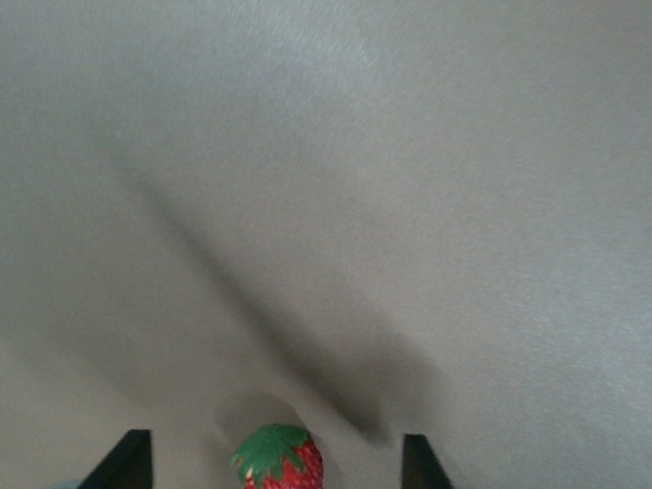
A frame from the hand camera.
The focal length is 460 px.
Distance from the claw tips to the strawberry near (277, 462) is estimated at 0.2 inches.
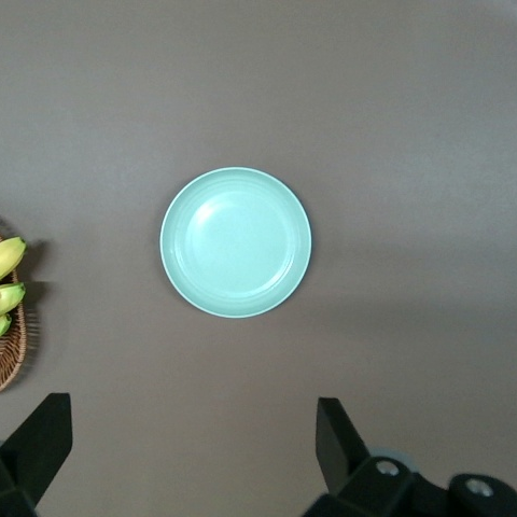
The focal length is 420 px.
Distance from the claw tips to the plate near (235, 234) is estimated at 16.4 inches.
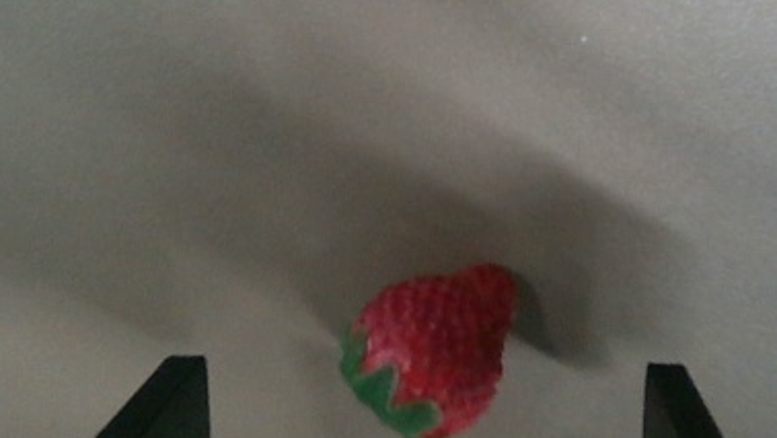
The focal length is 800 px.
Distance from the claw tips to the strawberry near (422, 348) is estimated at 1.0 inches.
